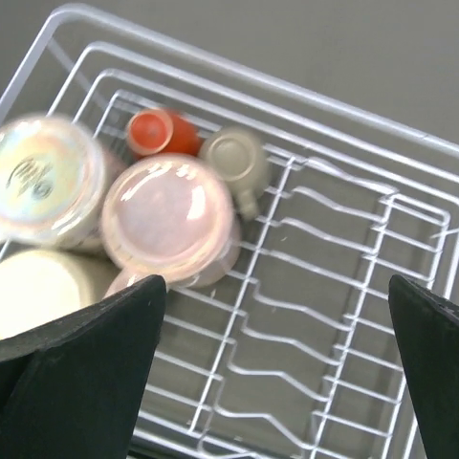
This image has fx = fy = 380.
Turned a quarter turn clockwise, would the cream mug at (47, 174) sit above the red-orange cup in the picture?
Answer:
yes
If this photo were flipped left-to-right, would the red-orange cup be to the left or right of the cream mug at (47, 174)?
Answer:
left
If someone said the camera shows the pinkish-beige mug at (169, 225) on the gripper's right, would you disagree or agree?
Answer:
disagree
In a left-right mirrored copy of the photo, which side of the handle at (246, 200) is the pinkish-beige mug at (169, 225) on, left or right?
Answer:
right
